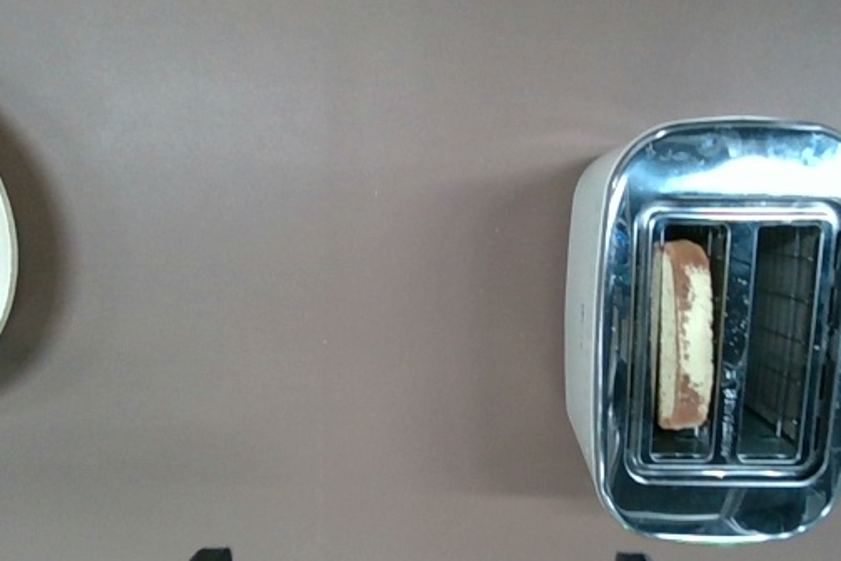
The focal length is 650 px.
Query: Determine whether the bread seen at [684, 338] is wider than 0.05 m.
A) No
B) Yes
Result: A) No
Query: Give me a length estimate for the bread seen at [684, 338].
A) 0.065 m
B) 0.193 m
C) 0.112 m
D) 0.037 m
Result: C) 0.112 m
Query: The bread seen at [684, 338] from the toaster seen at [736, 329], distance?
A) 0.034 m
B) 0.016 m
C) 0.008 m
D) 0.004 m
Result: A) 0.034 m
